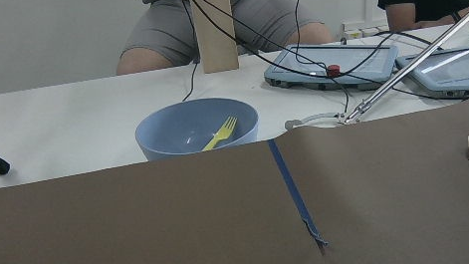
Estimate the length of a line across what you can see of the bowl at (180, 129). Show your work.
True size ≈ 19.6 cm
Edges: (135, 137), (257, 115)
Size in the image = √((257 - 135)² + (137 - 115)²) = 124 px
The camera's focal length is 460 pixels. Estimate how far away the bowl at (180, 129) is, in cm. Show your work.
Distance from the camera = focal length × true size / size in the image = 460 × 19.6 / 124 = 72.7 cm
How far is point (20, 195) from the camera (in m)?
0.59
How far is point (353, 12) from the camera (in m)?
2.57
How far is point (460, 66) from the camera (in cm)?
104.9
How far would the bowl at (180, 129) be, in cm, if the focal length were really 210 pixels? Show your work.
Distance from the camera = focal length × true size / size in the image = 210 × 19.6 / 124 = 33.2 cm
